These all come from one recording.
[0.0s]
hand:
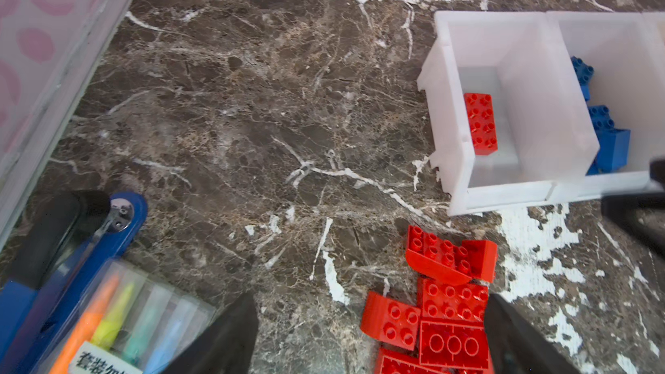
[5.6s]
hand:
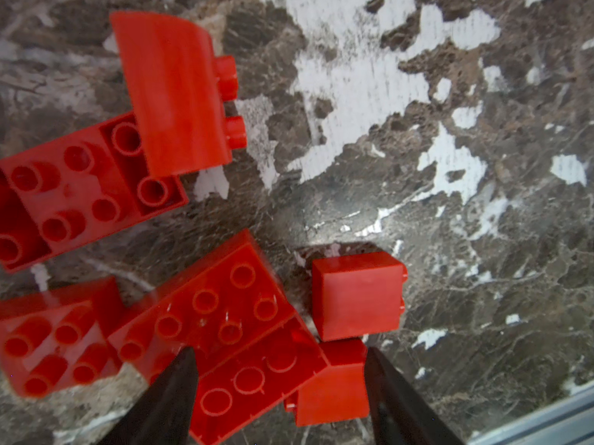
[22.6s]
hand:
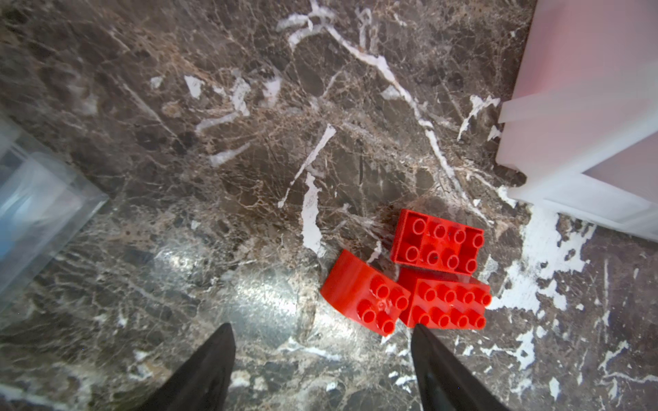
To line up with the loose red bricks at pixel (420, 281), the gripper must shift right.
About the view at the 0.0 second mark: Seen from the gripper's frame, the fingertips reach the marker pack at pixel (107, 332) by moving 8in to the left, 5in down and 3in forward.
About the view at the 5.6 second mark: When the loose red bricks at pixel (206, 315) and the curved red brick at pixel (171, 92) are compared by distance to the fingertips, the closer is the loose red bricks.
